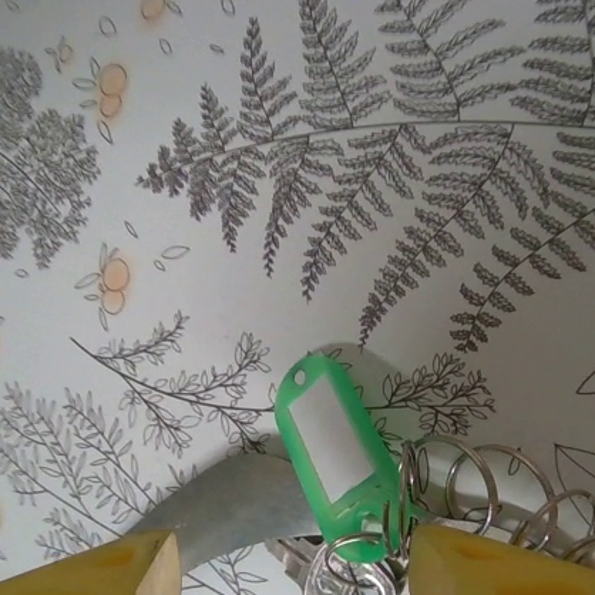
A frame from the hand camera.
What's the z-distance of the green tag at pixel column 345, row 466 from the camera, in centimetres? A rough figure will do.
12 centimetres
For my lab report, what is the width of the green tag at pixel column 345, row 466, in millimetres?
21 millimetres
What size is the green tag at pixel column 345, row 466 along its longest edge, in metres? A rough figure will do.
0.04 metres
